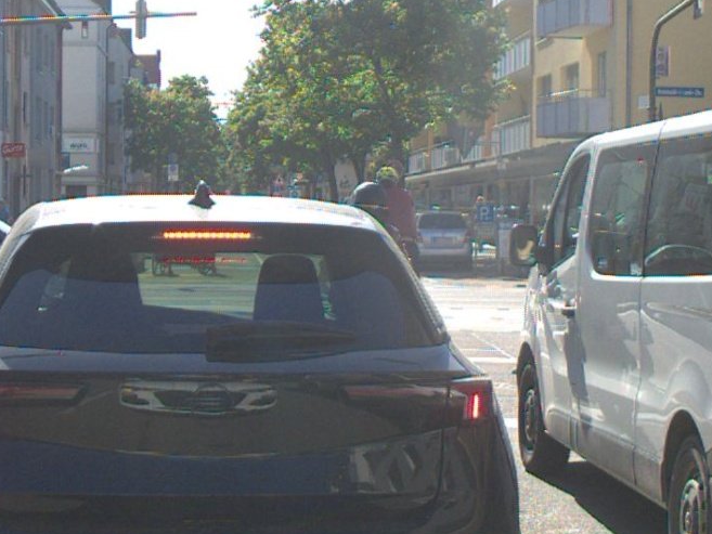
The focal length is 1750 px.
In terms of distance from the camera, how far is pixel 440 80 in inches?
2122

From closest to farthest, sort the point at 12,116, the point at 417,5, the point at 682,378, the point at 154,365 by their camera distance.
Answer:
1. the point at 154,365
2. the point at 682,378
3. the point at 417,5
4. the point at 12,116

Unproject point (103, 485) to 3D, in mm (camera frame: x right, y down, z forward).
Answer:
(-641, 528, 4426)

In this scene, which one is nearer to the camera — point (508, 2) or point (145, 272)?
point (145, 272)

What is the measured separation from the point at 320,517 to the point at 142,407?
0.53 meters

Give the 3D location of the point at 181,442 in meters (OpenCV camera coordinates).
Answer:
(-0.45, 0.43, 4.54)

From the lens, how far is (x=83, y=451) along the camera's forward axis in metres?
4.54

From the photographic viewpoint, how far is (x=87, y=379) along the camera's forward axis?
4555mm

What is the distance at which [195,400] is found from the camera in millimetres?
4500

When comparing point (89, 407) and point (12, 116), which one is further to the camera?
point (12, 116)

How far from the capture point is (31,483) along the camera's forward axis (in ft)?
14.9

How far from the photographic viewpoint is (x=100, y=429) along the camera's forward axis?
451cm

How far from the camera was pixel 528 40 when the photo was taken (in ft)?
199

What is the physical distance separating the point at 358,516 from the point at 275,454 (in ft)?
0.85

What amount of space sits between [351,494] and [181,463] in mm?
443

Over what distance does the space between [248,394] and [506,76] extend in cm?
6283

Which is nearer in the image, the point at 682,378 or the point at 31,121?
the point at 682,378

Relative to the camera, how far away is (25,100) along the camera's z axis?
7170 centimetres

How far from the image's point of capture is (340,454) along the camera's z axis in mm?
4579

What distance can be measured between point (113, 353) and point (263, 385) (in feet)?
1.31

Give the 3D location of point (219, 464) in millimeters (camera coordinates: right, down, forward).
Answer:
(-357, 491, 4583)

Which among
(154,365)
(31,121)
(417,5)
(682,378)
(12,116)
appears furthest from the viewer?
(31,121)

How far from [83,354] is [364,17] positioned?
49885mm
